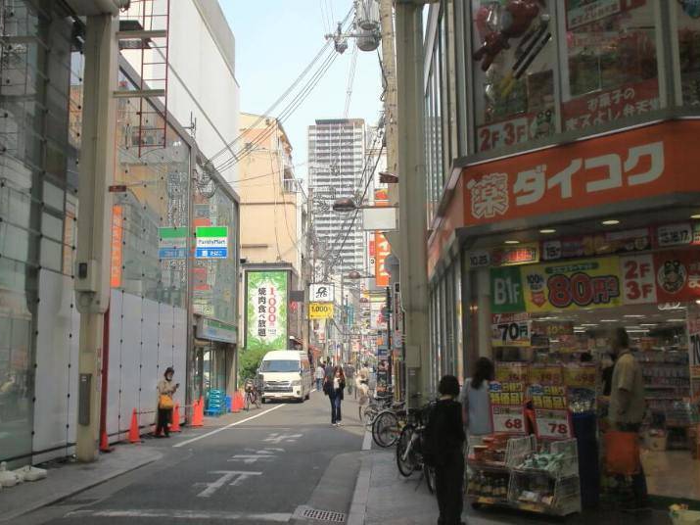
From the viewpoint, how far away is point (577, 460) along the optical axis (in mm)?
8432

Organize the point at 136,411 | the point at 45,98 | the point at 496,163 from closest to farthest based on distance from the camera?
the point at 496,163 → the point at 45,98 → the point at 136,411

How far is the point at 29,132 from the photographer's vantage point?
13.2 meters

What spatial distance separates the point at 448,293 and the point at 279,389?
2377cm

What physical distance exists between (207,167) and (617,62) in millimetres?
20602

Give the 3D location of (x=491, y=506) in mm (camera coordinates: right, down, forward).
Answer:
(1694, 2916, 8762)

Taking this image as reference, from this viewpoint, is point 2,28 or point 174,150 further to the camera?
point 174,150

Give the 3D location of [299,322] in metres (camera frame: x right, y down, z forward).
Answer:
(-5.11, 6.05, 73.76)

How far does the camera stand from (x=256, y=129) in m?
67.0

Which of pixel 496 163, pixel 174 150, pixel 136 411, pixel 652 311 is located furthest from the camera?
pixel 174 150

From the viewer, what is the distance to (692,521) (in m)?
6.58

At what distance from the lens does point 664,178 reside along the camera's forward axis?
788 cm

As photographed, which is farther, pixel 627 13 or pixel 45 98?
pixel 45 98

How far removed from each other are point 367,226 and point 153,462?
8379 mm

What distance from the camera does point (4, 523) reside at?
870 centimetres

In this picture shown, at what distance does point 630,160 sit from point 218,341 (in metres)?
23.3

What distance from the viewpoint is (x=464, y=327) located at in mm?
10590

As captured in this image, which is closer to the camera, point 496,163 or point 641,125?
point 641,125

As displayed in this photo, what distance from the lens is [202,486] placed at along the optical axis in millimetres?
10918

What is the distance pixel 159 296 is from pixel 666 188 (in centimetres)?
1597

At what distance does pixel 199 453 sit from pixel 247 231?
5405 centimetres

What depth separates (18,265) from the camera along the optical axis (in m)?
12.5

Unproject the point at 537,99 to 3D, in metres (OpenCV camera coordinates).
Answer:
(2.50, -2.16, 9.75)
